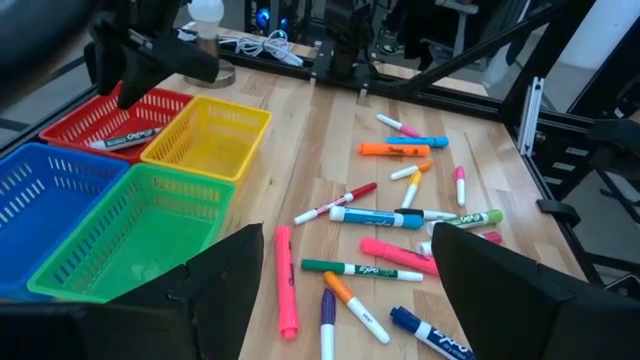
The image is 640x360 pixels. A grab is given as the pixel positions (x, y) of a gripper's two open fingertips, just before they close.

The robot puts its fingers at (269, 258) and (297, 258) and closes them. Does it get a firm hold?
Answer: Yes

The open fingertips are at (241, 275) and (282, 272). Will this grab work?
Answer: No

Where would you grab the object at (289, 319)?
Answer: [[265, 280], [303, 279]]

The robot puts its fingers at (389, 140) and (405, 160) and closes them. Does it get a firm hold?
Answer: Yes

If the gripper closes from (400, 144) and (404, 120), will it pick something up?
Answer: No

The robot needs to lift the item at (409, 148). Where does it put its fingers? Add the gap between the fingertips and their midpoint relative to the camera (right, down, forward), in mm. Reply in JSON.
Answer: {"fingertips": [[405, 163], [410, 136]], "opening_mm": 85, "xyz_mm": [146, -57, 548]}

